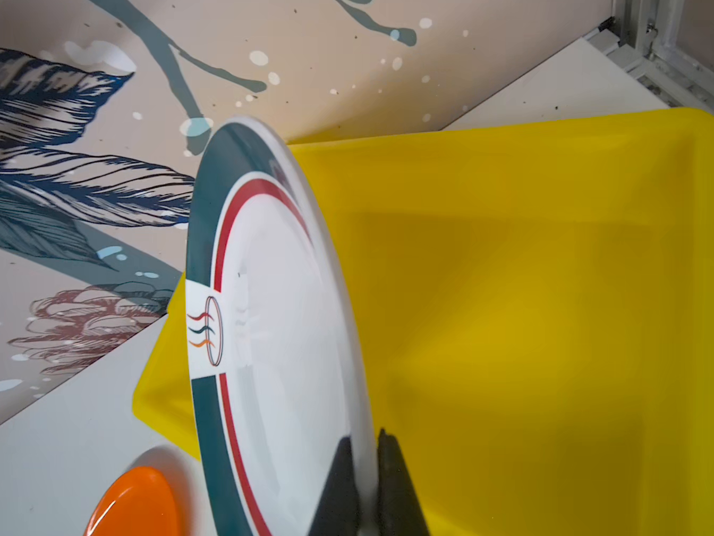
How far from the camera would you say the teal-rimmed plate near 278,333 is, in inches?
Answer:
Roughly 7.0 in
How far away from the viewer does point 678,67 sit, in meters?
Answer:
Roughly 0.322 m
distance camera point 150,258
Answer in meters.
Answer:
Roughly 0.447 m
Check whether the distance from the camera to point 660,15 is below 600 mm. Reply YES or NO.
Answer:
YES
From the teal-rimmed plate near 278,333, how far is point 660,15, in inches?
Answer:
Roughly 16.8 in
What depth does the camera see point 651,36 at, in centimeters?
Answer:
Roughly 32.8 cm
